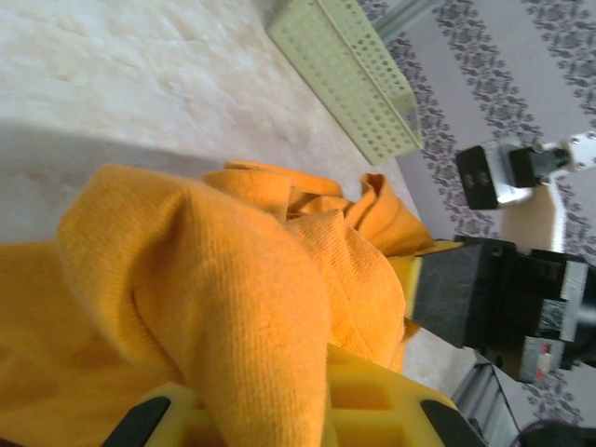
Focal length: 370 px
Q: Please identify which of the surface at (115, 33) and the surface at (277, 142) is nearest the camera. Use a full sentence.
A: In the comparison between the surface at (115, 33) and the surface at (277, 142), the closer to the camera is the surface at (115, 33).
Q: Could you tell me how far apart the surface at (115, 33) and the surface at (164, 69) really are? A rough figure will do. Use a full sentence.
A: distance from the surface at (115, 33) to the surface at (164, 69) is roughly 0.04 m
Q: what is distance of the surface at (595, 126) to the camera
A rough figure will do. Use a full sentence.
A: In this image, the depth of the surface at (595, 126) is roughly 0.60 m.
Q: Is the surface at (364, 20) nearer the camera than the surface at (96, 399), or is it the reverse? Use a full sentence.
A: Looking at the surface at (364, 20) and the surface at (96, 399), what sits nearer the lens is the surface at (96, 399).
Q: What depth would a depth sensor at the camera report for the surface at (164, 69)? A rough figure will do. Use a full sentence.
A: The distance from the camera to the surface at (164, 69) is 0.31 m.
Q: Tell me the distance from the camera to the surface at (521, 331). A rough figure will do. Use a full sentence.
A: The range from the camera to the surface at (521, 331) is 0.18 m.
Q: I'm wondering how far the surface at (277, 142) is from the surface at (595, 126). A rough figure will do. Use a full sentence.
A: A straight line from the surface at (595, 126) to the surface at (277, 142) would be 0.56 m long.
